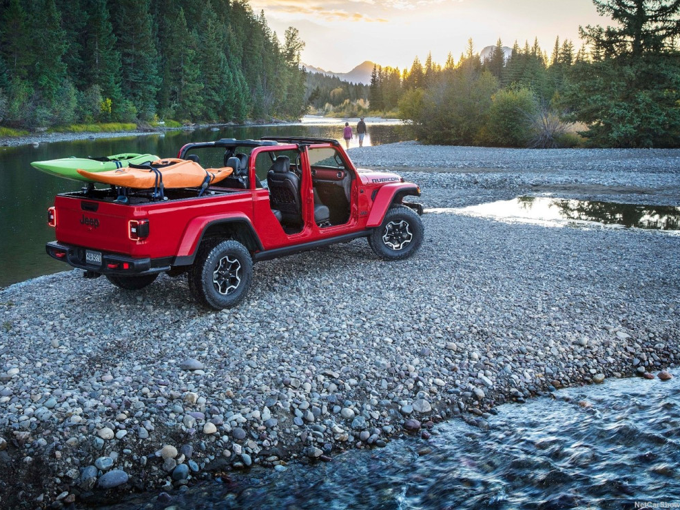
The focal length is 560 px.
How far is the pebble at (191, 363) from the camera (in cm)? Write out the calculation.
Endpoints: (180, 364), (204, 366)
Real size: about 25.5 cm
Apparent size = sqrt((204 - 180)^2 + (366 - 364)^2) = 24 px
Distance from the camera = focal length * real size / apparent size = 560 * 25.5 / 24 = 595.0 cm
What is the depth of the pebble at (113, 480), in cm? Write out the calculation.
Endpoints: (97, 484), (128, 474)
Real size: about 24.5 cm
Apparent size = sqrt((128 - 97)^2 + (484 - 474)^2) = 33 px
Distance from the camera = focal length * real size / apparent size = 560 * 24.5 / 33 = 415.8 cm
